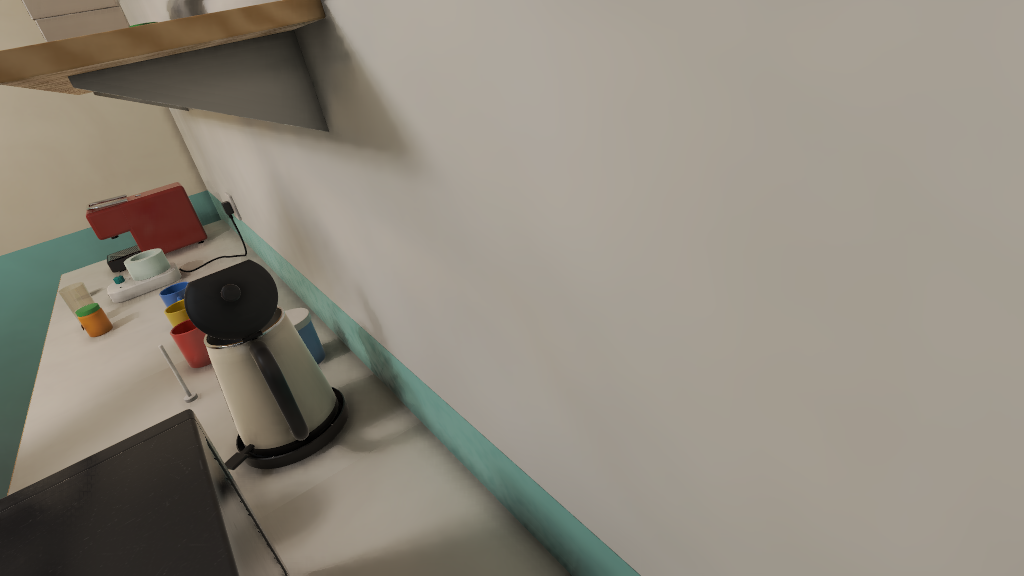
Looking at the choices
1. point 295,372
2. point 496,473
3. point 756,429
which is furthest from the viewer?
point 295,372

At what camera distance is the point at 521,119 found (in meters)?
0.33

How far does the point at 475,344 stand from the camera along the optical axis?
543 mm

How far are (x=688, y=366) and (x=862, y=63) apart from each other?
170 millimetres

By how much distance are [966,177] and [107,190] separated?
8.844 ft

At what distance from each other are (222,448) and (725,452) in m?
0.89

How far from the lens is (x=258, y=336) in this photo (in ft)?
2.60

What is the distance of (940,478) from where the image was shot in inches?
8.14

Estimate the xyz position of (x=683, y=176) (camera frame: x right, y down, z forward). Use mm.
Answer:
(77, -50, 245)

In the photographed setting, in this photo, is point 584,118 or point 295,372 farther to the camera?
point 295,372

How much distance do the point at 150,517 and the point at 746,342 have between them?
445mm

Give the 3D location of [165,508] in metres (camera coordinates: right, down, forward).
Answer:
(-0.268, 0.171, 0.424)

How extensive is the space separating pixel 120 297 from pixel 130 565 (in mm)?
1595

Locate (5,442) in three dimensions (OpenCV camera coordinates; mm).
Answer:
(-2046, 624, 2210)

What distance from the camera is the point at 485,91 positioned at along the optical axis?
1.127 ft

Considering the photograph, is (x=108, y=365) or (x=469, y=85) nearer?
(x=469, y=85)

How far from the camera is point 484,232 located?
42.6 centimetres

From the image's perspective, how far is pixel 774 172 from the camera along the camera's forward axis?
8.23 inches

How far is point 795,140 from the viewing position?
19.7 cm

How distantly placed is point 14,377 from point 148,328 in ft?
4.13

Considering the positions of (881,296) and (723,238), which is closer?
(881,296)

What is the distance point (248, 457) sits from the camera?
0.85 meters

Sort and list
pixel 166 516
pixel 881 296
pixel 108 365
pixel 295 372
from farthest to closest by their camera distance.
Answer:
pixel 108 365 → pixel 295 372 → pixel 166 516 → pixel 881 296
